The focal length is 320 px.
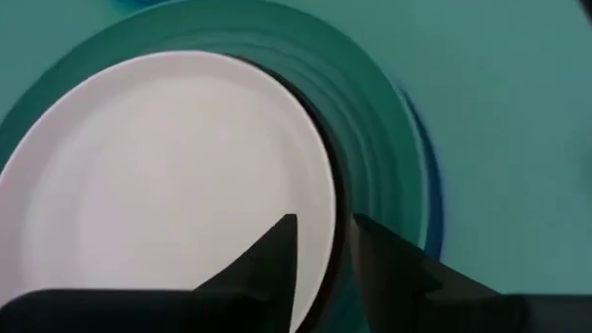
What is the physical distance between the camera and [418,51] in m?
0.220

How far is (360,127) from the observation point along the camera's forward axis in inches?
6.78

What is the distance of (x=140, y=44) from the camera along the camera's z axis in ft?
0.663

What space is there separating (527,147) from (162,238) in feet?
0.731

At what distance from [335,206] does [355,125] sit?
5.0 centimetres

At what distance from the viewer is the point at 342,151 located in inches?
6.66

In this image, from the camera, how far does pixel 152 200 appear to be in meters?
0.177

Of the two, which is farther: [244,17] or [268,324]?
[244,17]

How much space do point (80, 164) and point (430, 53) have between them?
236 millimetres

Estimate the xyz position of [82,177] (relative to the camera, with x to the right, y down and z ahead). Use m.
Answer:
(-0.126, 0.006, 0.184)

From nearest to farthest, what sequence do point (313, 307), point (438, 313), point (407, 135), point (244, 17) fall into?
point (438, 313), point (313, 307), point (407, 135), point (244, 17)

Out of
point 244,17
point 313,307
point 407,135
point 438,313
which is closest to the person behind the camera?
point 438,313

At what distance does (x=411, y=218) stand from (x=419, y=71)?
0.112 metres

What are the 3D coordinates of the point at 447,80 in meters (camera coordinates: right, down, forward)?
(0.100, -0.057, 0.210)

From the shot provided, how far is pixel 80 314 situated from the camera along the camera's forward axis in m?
0.035

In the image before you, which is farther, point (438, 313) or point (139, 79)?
point (139, 79)

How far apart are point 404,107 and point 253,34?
0.325ft

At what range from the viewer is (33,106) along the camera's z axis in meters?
0.203

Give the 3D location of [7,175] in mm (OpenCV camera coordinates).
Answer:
(-166, 5, 178)

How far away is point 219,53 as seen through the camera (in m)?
0.193

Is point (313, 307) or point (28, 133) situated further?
point (28, 133)

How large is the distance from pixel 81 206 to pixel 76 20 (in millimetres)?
185

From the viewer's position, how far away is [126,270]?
16.8cm
